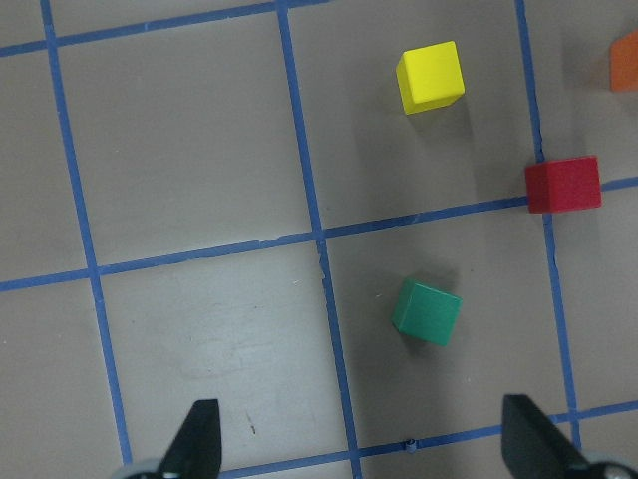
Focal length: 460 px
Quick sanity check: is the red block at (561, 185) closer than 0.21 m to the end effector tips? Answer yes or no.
No
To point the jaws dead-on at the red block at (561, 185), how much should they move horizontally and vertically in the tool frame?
Right by 0.212 m, up by 0.079 m
